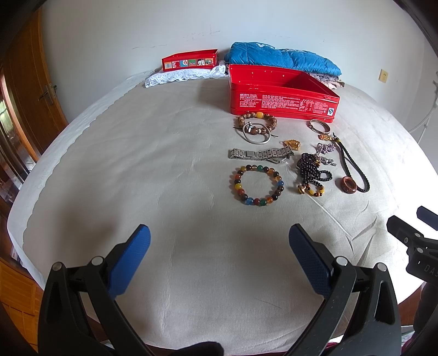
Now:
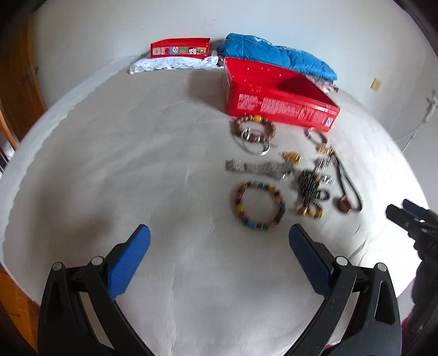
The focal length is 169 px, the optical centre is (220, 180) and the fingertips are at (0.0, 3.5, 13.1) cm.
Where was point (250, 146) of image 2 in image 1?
[251, 137]
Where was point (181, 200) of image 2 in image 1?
[185, 182]
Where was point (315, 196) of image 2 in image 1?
[315, 177]
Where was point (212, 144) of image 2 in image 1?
[216, 138]
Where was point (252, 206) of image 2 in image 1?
[250, 185]
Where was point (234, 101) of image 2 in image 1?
[236, 101]
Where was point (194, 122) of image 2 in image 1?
[202, 122]
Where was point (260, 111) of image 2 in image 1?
[261, 107]
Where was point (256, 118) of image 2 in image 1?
[259, 115]
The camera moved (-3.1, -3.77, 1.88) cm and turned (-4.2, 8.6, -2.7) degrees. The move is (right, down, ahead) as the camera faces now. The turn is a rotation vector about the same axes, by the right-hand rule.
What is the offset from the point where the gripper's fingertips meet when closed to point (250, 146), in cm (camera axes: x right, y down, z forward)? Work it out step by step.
Same point in image 1: (251, 137)
Lens distortion: small
Corrected for the turn = (251, 137) rotated by (4.2, -8.6, 2.7) degrees = (228, 125)
Shift in x = 228 − 250 = -22 px
Pixels from centre = 228 − 220 = 8 px
Depth = (focal length × move right − pixels from centre × move ahead) ÷ shift = (169 × (-3.1) − 8 × 1.88) ÷ (-22) = (-523.9 − 15.04) ÷ (-22) = -538.94 ÷ (-22) = 24.5 cm
Right of the camera ≈ 4.5 cm
Down from the camera ≈ -5.1 cm
From the fingertips = (right, down, depth) − fingertips = (4.5, -5.1, 24.5) − (0.0, 3.5, 13.1) = (4.5, -8.6, 11.4) cm
Between the fingers? no
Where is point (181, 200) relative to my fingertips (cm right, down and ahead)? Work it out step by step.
Same point in image 1: (185, 182)
Lens distortion: small
Corrected for the turn = (185, 182) rotated by (4.2, -8.6, 2.7) degrees = (158, 167)
Shift in y = 167 − 200 = -33 px
Pixels from centre = 167 − 180 = -13 px
Depth = (focal length × move down − pixels from centre × move ahead) ÷ shift = (169 × (-3.77) − (-13) × 1.88) ÷ (-33) = (-637.13 − (-24.44)) ÷ (-33) = -612.69 ÷ (-33) = 18.6 cm
Right of the camera = (x − centre x) × depth ÷ focal length = (181 − 220) × 18.6 ÷ 169 = -4.3 cm
Down from the camera = (y − centre y) × depth ÷ focal length = (200 − 180) × 18.6 ÷ 169 = 2.2 cm
From the fingertips = (right, down, depth) − fingertips = (-4.3, 2.2, 18.6) − (0.0, 3.5, 13.1) = (-4.3, -1.3, 5.5) cm
Between the fingers? no
